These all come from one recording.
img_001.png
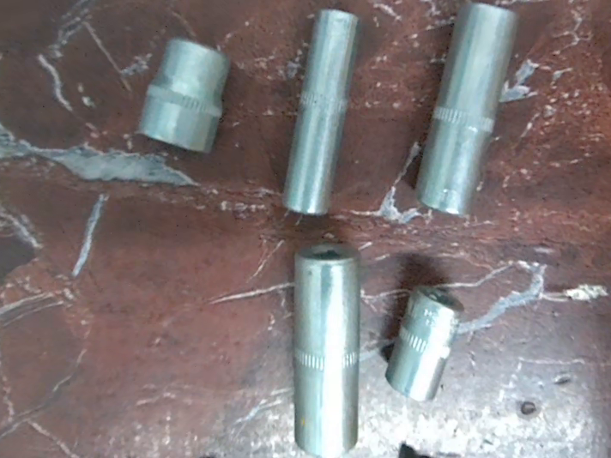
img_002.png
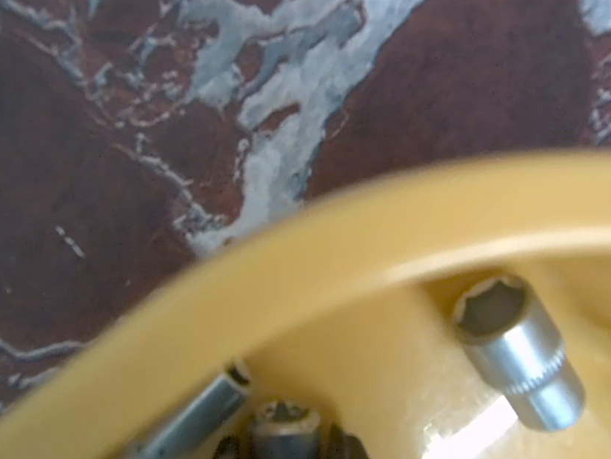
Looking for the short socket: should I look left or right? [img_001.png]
left

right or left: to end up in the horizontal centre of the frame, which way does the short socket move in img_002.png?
left

